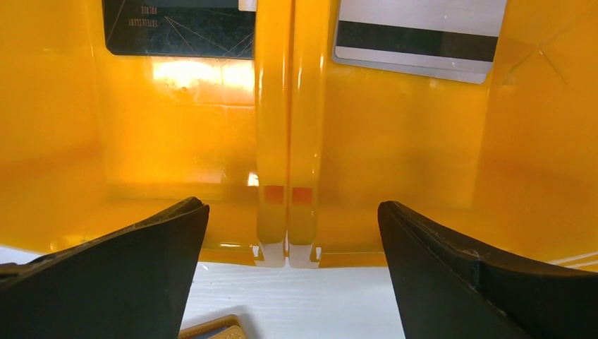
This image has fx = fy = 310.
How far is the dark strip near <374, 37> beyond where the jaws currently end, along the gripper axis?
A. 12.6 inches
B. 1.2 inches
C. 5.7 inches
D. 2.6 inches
D

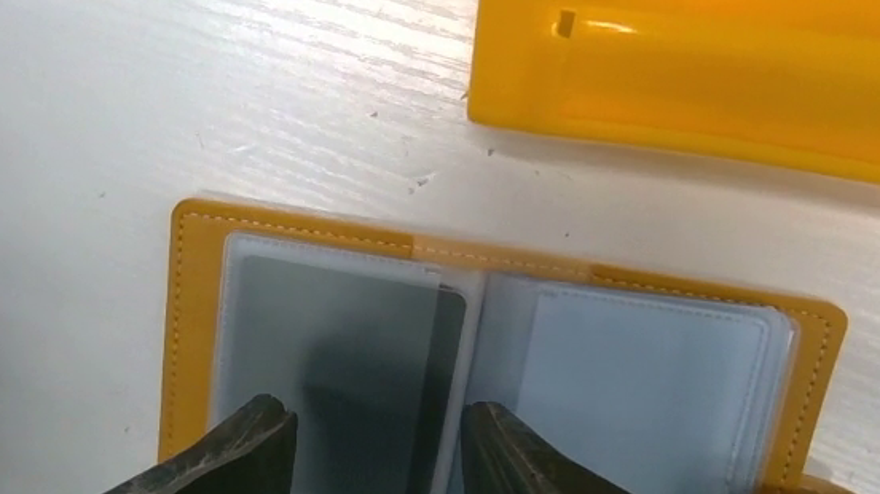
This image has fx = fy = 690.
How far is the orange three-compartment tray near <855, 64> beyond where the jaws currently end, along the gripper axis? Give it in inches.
0.8 inches

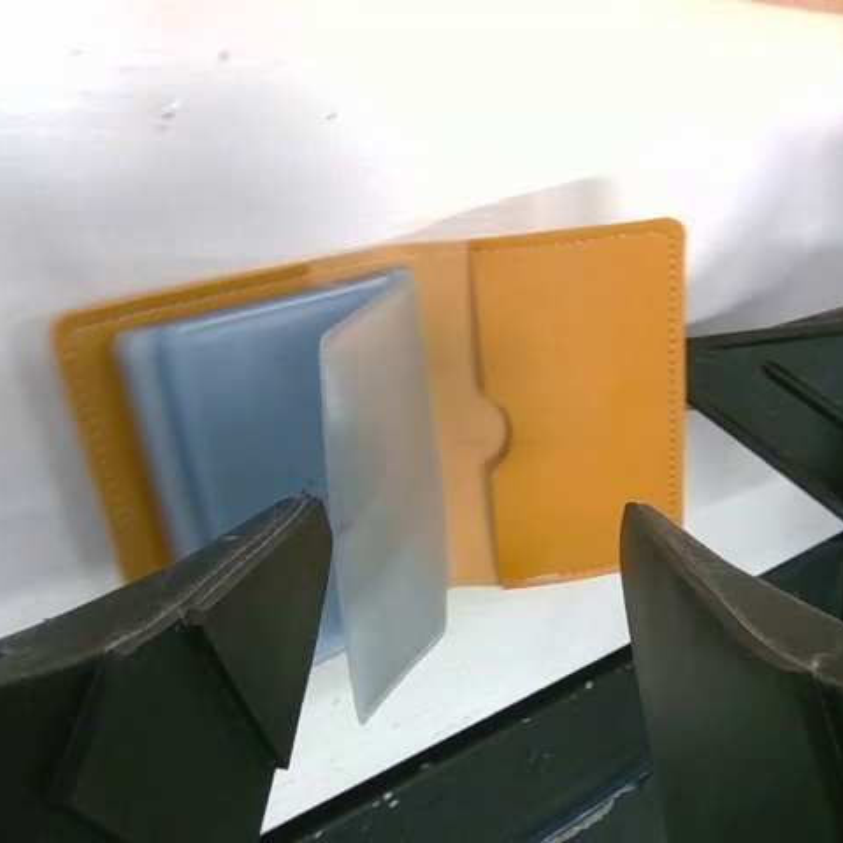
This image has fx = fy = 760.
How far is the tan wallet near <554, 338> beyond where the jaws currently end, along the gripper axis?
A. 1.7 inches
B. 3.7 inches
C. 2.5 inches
C

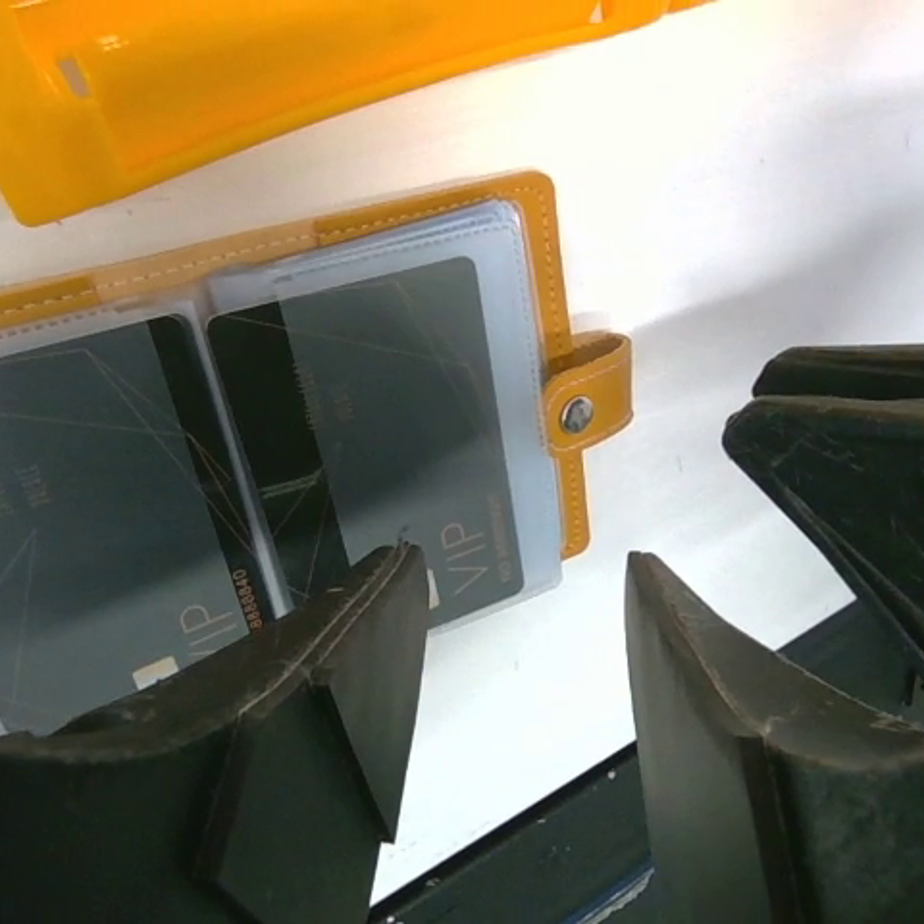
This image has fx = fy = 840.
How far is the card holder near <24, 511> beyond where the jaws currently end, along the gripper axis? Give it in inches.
0.2 inches

